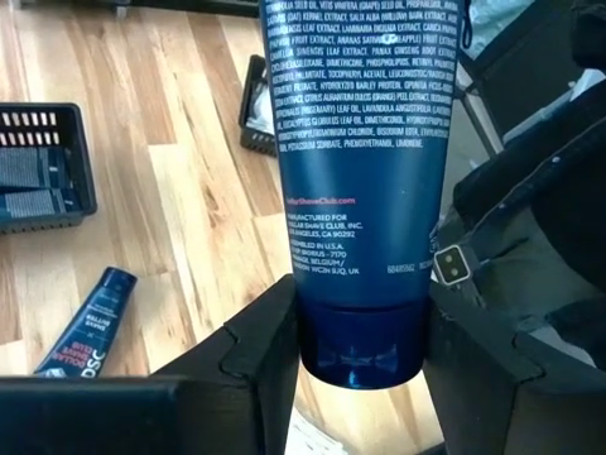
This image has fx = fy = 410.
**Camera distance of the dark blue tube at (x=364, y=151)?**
The dark blue tube at (x=364, y=151) is at a depth of 7.9 centimetres.

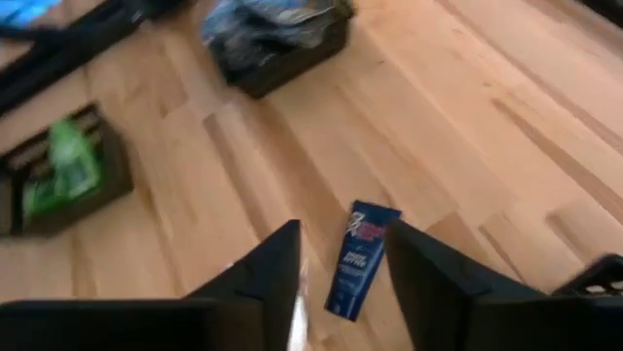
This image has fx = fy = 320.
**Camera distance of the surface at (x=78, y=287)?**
The surface at (x=78, y=287) is at a depth of 34.4 centimetres.

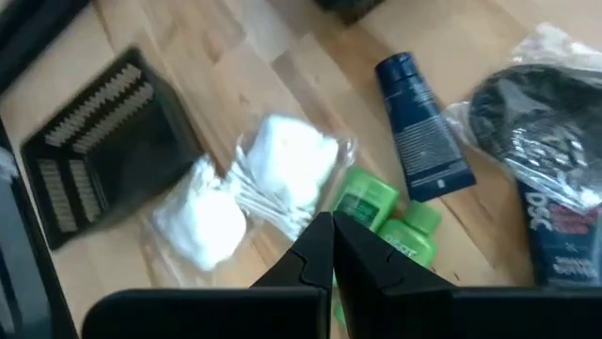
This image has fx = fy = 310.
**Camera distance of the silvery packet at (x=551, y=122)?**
The silvery packet at (x=551, y=122) is at a depth of 18.8 centimetres.

